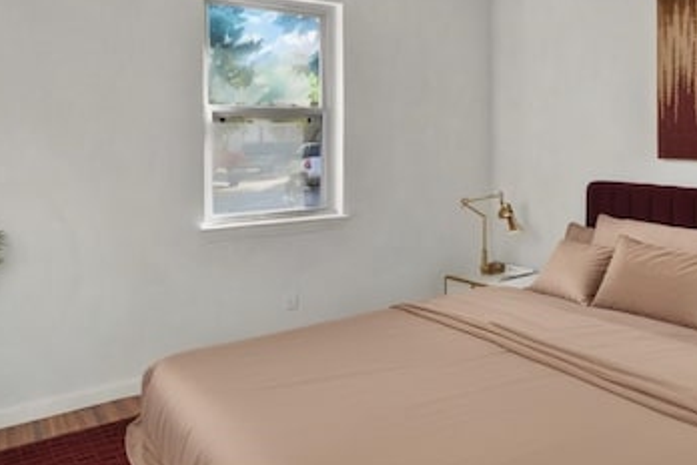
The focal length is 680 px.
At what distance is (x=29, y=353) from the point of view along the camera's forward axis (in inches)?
141

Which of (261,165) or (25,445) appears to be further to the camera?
(261,165)

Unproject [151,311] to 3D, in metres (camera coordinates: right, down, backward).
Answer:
(-1.04, 0.41, -3.88)

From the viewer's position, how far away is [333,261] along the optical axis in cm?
442

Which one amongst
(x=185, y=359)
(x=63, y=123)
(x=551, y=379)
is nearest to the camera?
(x=551, y=379)

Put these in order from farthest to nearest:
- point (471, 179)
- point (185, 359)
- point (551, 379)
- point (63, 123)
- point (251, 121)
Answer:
1. point (471, 179)
2. point (251, 121)
3. point (63, 123)
4. point (185, 359)
5. point (551, 379)

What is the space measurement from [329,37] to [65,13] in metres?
1.54

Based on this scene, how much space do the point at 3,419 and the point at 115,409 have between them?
48 cm

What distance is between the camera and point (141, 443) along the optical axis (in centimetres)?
292

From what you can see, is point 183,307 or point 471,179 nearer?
point 183,307

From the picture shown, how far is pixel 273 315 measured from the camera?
425cm

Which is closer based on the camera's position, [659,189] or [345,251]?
[659,189]

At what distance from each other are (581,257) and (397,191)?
1.49 m

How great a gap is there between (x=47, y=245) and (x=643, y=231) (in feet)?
9.93

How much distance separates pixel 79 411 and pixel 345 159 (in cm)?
201

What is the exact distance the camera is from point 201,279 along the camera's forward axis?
3996 millimetres

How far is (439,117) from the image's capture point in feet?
15.5

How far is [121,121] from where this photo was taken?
3.66 m

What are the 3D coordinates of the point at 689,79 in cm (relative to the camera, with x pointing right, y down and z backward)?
(186, -83, -347)

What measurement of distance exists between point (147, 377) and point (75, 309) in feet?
3.11

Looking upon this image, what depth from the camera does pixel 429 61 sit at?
4.63 m

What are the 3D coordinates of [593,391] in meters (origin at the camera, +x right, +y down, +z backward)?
(0.82, 0.53, -2.24)

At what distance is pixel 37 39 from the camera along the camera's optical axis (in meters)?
3.41
